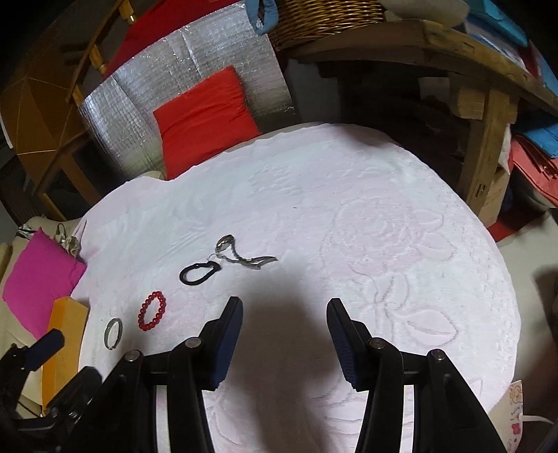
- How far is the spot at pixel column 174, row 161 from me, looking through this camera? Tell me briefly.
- It's roughly 70.7 centimeters from the lens.
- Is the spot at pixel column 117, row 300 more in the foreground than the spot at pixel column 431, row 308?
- No
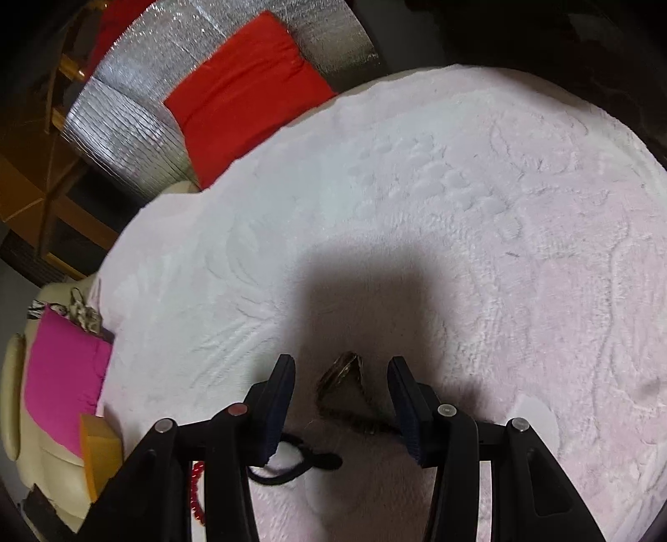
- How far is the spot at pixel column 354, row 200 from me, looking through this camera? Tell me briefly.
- It's roughly 18.9 centimeters from the lens.
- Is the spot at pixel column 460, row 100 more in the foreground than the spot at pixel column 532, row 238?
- No
